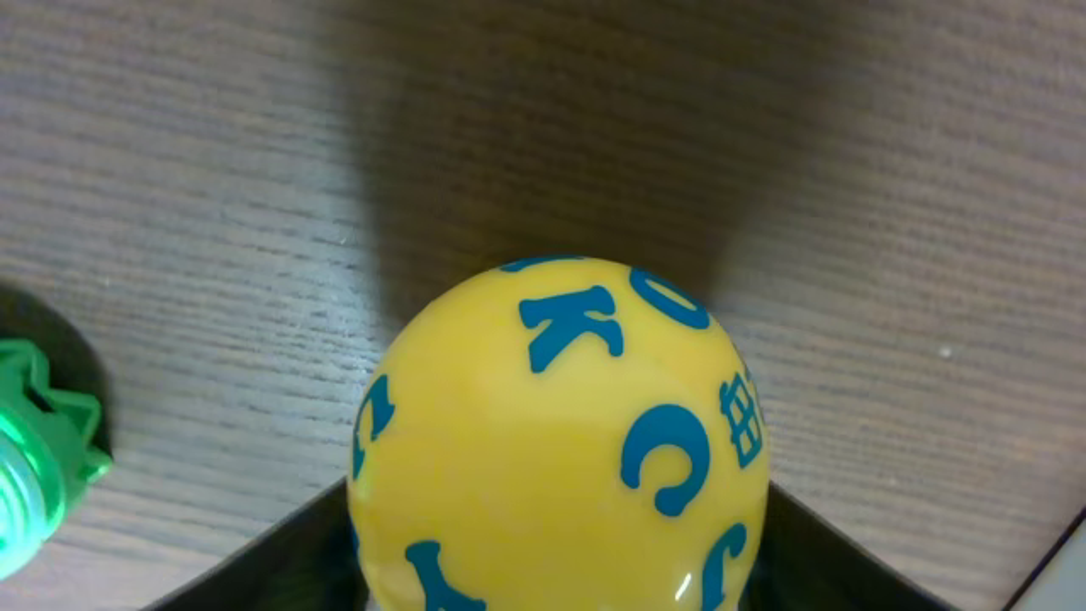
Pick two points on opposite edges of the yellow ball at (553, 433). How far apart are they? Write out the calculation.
Physical span ≈ 5.6 cm
Edges: (353, 433), (766, 433)
Apparent span = 766 - 353 = 413 px
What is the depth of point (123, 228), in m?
0.105
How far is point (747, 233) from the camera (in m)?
0.110
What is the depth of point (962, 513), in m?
0.146
